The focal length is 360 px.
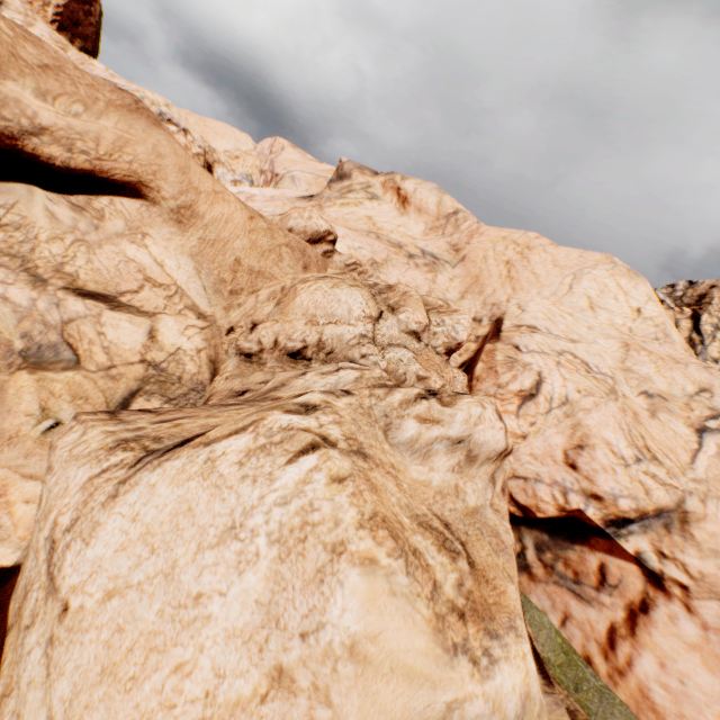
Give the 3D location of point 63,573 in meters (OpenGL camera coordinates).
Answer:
(-3.65, -2.62, -4.43)

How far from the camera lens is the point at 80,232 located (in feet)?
33.3

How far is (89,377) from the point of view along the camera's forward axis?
8.75 m

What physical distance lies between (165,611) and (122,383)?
716cm

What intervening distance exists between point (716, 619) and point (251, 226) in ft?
63.1

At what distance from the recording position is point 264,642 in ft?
10.0

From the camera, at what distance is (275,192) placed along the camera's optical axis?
39.1 metres

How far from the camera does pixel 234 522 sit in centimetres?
357

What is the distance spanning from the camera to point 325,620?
2863 millimetres

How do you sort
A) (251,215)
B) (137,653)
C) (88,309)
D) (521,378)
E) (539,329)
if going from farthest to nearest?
(539,329), (521,378), (251,215), (88,309), (137,653)

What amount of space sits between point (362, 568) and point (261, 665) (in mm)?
1114

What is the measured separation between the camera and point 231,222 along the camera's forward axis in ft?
41.2

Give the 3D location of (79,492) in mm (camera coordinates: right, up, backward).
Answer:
(-3914, -1843, -5020)

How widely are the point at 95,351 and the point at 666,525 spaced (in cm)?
1769

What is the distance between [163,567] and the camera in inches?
145

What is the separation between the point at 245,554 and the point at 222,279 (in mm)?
10860

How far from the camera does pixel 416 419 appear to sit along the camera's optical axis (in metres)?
5.33

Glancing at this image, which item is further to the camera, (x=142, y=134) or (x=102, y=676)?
(x=142, y=134)

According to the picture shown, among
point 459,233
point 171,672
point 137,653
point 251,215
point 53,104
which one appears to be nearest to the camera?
point 171,672

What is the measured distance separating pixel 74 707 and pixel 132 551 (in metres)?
1.35

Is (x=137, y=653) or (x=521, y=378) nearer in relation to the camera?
(x=137, y=653)

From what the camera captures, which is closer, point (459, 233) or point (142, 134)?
point (142, 134)

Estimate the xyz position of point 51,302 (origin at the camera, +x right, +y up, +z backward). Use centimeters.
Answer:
(-728, 137, -849)
